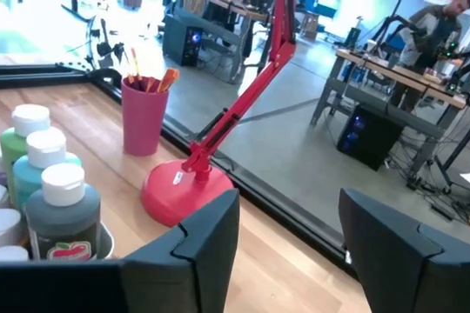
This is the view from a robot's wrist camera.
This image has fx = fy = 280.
Query: A list sorted from nearest to farthest from the camera puts the white cap at [63, 176] before the red cup. Is that order wrong or correct?
Result: Correct
Query: If both were identical tools, which would look larger to this wrist camera, the red cup or the white cap at [63, 176]?
Result: The white cap
